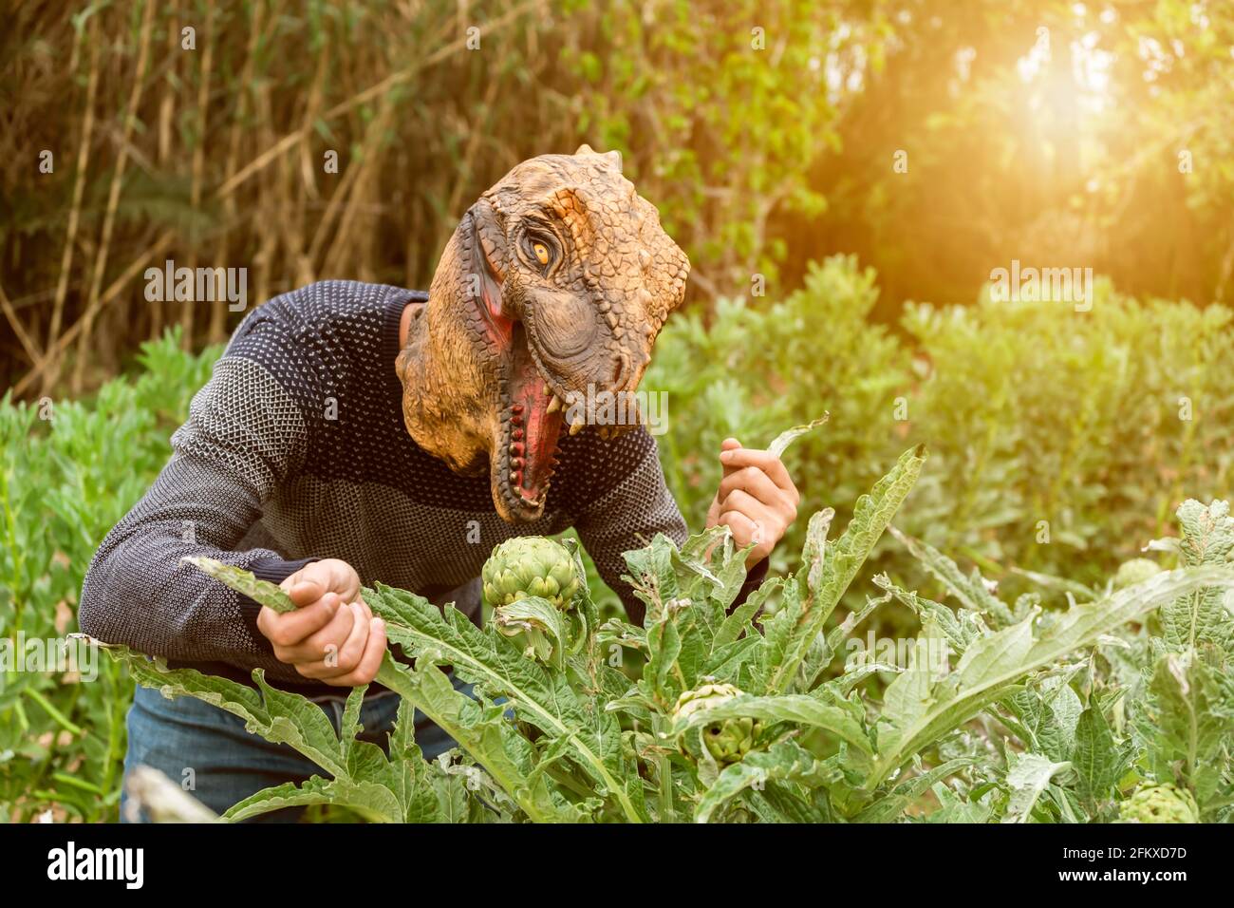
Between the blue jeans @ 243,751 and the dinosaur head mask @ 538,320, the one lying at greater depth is the blue jeans.
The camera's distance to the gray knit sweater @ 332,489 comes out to 2.04 m.
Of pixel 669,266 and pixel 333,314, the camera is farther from pixel 333,314.
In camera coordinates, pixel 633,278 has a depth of 1.57 m.
